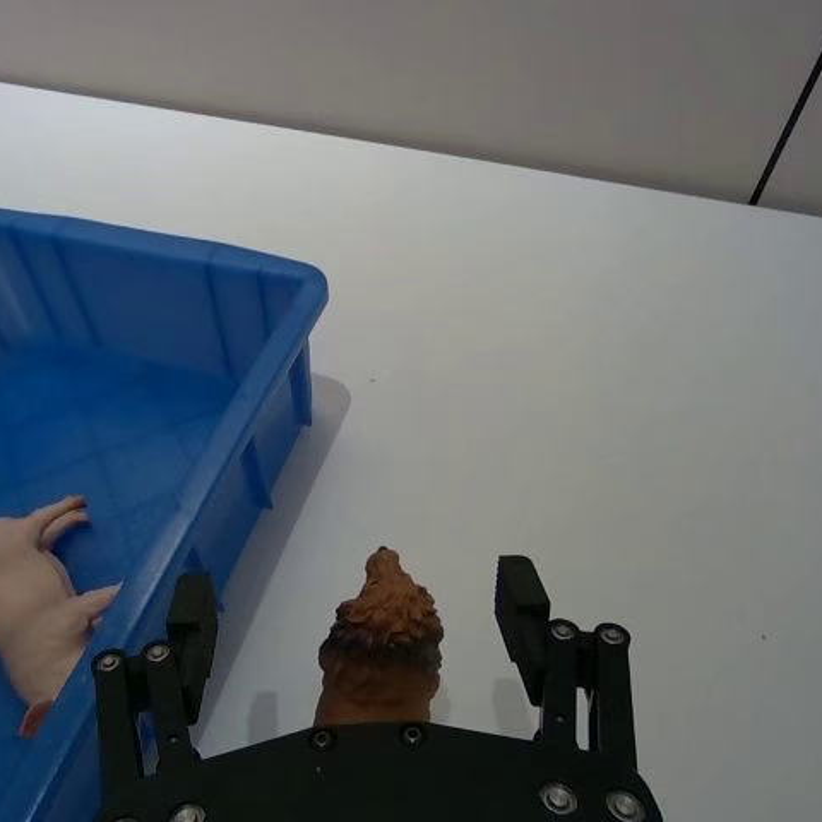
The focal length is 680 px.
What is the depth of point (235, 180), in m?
0.448
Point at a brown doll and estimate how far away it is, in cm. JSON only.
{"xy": [379, 651], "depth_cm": 17.4}
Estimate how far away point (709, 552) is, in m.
0.261
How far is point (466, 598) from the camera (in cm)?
25.2
